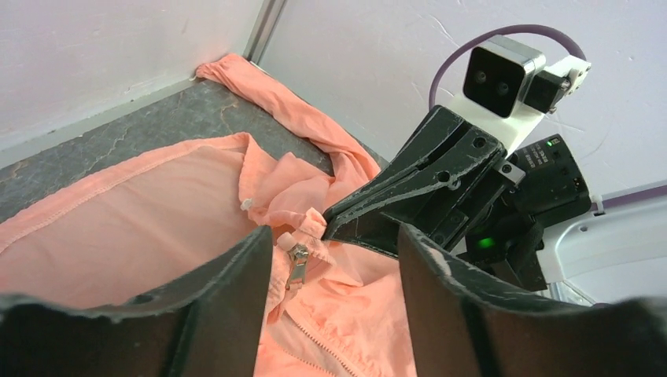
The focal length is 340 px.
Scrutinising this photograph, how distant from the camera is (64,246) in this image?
291mm

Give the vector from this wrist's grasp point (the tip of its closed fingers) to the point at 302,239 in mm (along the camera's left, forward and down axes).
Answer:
(18, 33, 8)

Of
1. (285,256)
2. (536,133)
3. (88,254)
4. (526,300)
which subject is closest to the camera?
(526,300)

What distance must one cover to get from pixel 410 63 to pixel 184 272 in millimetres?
504

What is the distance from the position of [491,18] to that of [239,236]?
508mm

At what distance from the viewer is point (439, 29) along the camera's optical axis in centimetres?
57.2

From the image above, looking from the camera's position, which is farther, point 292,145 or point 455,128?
point 292,145

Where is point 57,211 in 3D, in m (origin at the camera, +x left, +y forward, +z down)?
(0.255, 0.304, 0.020)

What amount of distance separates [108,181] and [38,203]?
6.0 centimetres

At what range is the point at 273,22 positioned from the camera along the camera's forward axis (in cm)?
64.3

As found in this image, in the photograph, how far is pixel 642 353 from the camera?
0.034 metres

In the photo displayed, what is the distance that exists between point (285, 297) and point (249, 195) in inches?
10.22

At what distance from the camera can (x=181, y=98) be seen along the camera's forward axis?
1.605 ft

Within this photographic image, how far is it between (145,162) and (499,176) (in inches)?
14.26

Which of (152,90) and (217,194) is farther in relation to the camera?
(152,90)

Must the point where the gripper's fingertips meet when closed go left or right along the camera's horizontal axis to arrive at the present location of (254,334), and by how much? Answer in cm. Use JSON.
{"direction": "left", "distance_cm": 2.7}

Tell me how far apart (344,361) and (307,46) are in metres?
0.551

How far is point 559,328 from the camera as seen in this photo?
0.044 metres

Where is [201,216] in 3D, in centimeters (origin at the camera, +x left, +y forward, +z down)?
(15.4, 38.0, 3.1)

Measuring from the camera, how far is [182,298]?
0.242 feet

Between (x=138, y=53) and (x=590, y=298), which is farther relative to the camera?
(x=590, y=298)

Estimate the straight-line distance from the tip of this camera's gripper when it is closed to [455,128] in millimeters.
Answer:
129

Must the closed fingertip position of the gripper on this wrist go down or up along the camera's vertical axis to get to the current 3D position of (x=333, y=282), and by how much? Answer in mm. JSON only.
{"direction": "down", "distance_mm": 85}

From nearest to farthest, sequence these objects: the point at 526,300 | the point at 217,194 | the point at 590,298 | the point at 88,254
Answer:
1. the point at 526,300
2. the point at 88,254
3. the point at 217,194
4. the point at 590,298

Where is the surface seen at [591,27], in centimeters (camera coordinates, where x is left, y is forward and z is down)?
(-38.0, 50.6, -24.4)

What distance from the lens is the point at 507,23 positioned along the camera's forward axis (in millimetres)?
536

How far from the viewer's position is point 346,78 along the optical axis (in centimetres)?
66.3
